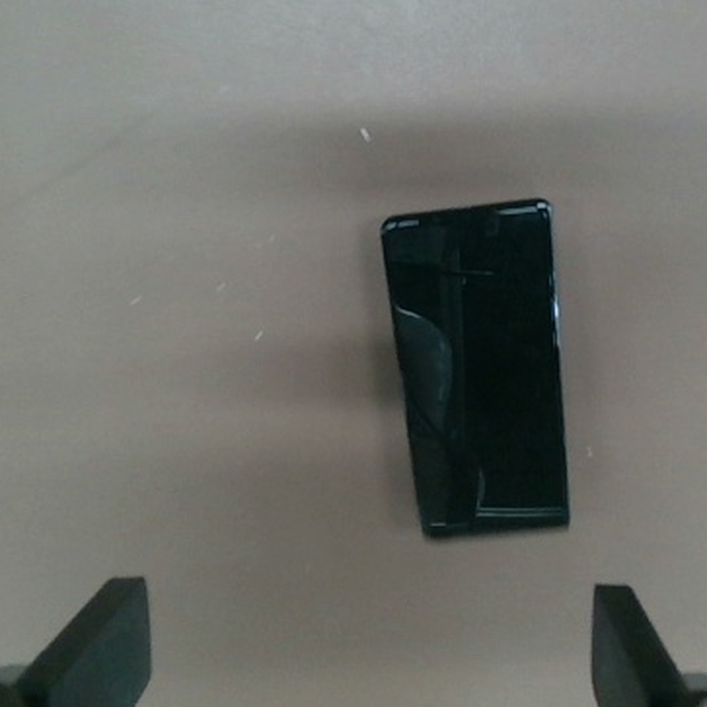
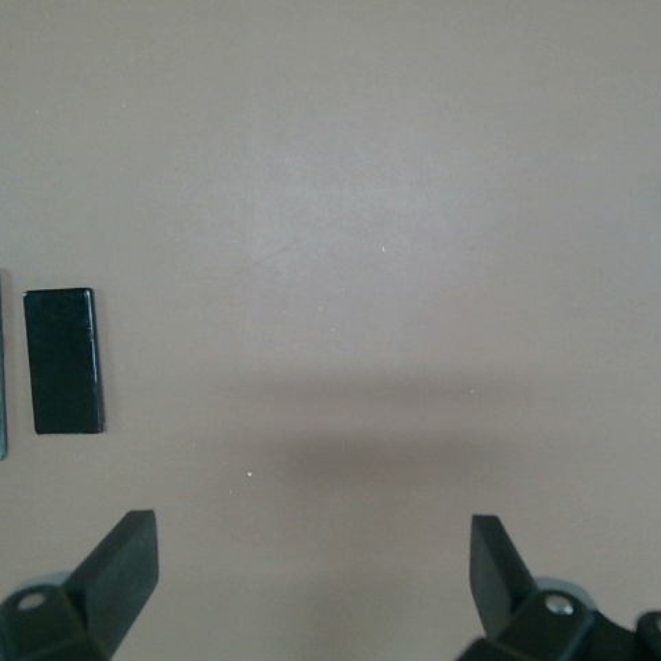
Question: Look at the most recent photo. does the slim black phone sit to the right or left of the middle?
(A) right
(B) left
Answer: (B) left

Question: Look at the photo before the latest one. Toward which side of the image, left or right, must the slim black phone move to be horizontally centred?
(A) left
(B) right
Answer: (A) left

